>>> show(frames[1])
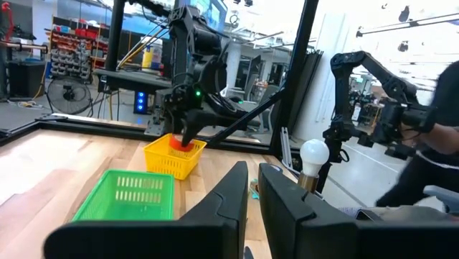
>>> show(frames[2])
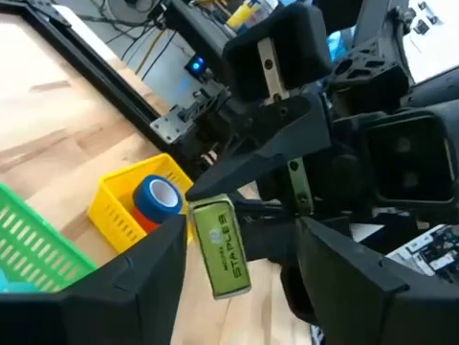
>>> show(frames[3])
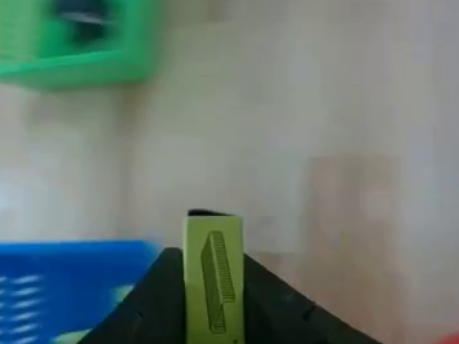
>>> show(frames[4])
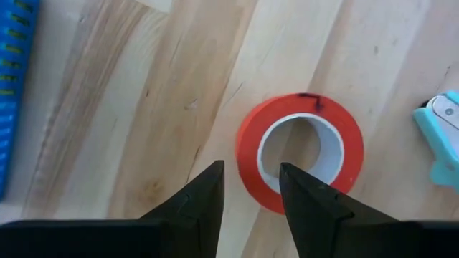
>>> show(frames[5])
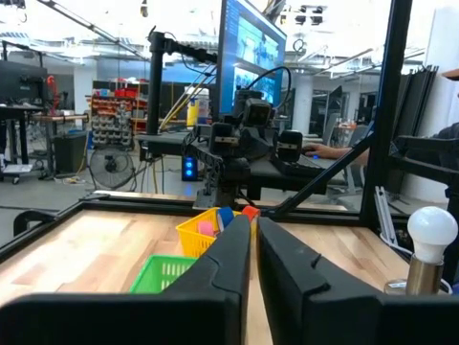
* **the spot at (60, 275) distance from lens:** 49.5cm.
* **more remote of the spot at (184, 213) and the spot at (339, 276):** The spot at (184, 213).
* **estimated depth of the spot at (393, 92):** 65.5cm.
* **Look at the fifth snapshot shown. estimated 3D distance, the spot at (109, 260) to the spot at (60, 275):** 7.9cm.
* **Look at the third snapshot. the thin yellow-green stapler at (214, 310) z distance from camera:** 8.0cm.
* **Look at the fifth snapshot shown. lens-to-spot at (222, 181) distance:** 74.9cm.
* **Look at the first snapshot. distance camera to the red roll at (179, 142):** 61.5cm.
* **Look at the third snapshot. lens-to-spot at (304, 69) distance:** 27.5cm.
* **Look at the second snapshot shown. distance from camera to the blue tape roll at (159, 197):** 39.4cm.
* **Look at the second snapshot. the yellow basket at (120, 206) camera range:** 34.3cm.
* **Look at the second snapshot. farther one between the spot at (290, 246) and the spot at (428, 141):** The spot at (290, 246).
